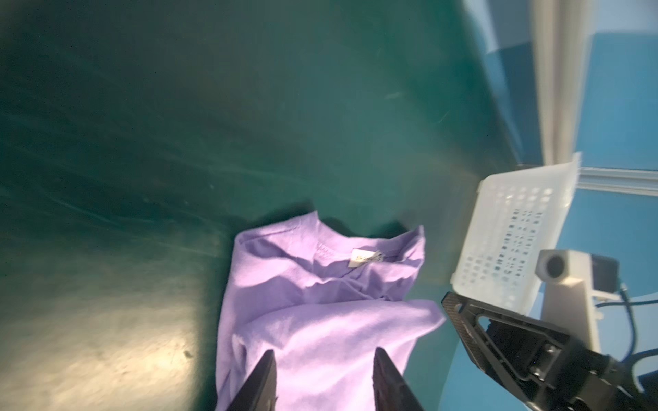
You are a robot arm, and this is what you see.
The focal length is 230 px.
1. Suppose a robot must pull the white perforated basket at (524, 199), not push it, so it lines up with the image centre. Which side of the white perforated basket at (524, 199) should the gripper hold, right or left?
left
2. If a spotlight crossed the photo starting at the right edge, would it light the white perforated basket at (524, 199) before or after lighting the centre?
before
